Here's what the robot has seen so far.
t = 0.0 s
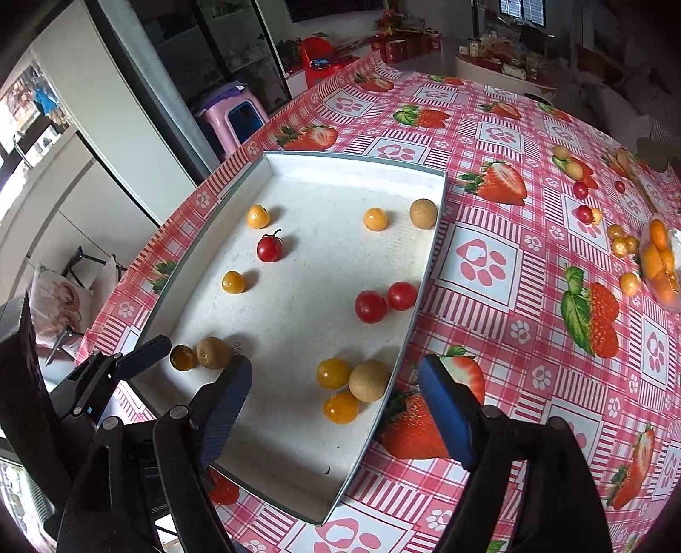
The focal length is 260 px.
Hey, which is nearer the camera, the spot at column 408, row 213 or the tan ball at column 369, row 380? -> tan ball at column 369, row 380
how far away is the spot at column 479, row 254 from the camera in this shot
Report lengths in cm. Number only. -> 19.9
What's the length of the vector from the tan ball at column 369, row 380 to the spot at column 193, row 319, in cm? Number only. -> 17.4
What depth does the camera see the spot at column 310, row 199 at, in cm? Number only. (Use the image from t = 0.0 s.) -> 26.2
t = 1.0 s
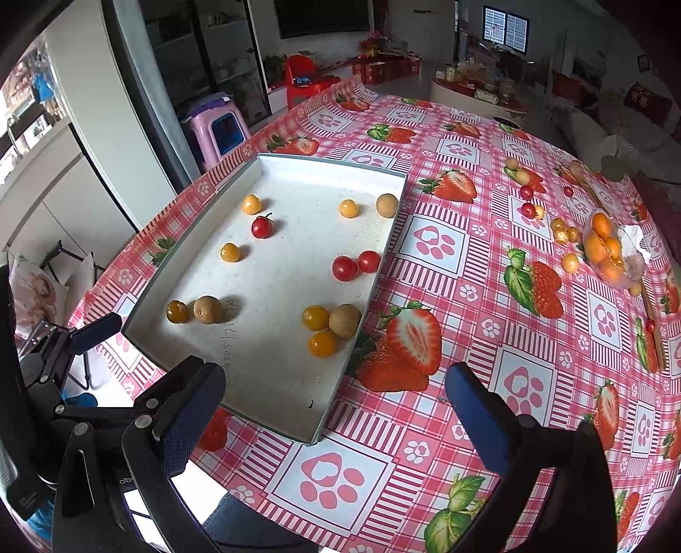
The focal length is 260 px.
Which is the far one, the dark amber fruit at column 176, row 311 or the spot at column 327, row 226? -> spot at column 327, row 226
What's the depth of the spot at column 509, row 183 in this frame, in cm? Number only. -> 31.8
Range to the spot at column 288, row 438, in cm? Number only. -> 14.5
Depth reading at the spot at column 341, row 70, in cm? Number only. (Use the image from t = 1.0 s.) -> 205.4
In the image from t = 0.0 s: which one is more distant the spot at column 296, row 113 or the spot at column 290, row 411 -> spot at column 296, row 113
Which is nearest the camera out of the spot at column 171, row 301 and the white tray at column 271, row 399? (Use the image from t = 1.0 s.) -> white tray at column 271, row 399
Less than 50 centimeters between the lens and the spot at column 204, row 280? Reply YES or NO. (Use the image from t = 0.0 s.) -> YES.
